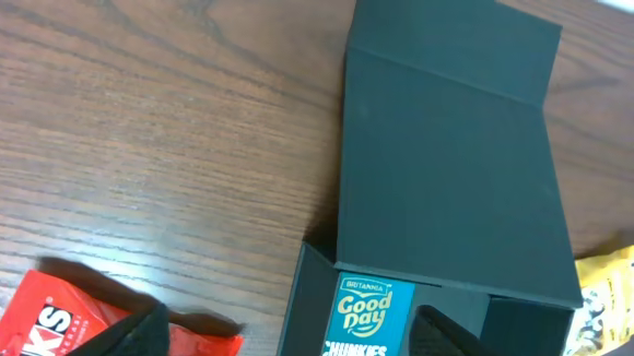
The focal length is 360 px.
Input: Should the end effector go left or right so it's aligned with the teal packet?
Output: right
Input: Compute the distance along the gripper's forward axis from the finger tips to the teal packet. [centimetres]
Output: about 13.2 cm
